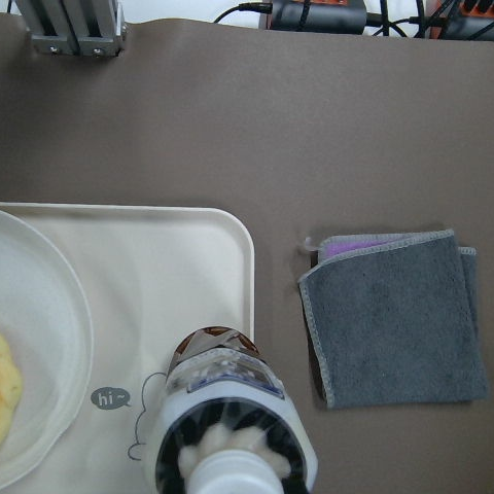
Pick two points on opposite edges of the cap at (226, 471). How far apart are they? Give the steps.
Actual size ≈ 3.0 cm
Edges: (192, 471), (274, 471)
Size in pixels = 274 - 192 = 82 px
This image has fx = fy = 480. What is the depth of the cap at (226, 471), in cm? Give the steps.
Distance from the camera = focal length × actual size / size in pixels = 480 × 3.0 / 82 = 17.6 cm
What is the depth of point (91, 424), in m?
0.351
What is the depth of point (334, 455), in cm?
35.8
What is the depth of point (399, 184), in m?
0.381
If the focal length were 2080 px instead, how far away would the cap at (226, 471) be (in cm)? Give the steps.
Distance from the camera = focal length × actual size / size in pixels = 2080 × 3.0 / 82 = 76.1 cm
